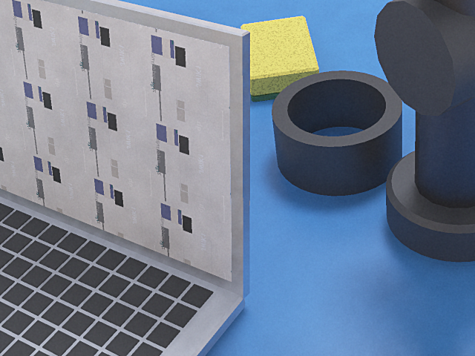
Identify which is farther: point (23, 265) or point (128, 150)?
point (23, 265)

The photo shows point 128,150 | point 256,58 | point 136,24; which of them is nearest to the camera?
point 136,24

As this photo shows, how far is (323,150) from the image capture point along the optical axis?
2.138ft

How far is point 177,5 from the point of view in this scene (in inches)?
37.04

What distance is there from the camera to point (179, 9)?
934mm

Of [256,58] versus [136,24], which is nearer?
[136,24]

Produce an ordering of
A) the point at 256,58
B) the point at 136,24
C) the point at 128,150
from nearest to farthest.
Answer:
the point at 136,24 < the point at 128,150 < the point at 256,58

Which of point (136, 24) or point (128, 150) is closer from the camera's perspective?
point (136, 24)

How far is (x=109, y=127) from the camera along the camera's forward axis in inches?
23.39

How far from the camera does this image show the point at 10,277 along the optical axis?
632 mm

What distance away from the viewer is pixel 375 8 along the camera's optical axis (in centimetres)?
88.7

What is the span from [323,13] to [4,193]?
0.376 metres

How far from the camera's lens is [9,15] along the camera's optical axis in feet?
1.981

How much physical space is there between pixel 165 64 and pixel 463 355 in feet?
0.844

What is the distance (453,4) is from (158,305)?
0.884ft

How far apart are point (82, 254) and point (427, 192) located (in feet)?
0.815

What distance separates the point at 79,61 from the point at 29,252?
0.503 ft

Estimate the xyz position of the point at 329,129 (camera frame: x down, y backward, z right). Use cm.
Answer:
(-4.1, -74.3, 7.7)

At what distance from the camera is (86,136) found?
24.07 inches

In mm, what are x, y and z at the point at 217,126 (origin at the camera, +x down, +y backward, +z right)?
(-31, -538, -12)

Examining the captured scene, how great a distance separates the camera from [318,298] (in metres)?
0.600

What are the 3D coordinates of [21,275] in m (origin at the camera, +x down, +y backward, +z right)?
(0.070, -0.631, -0.154)

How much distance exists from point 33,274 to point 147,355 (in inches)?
4.73
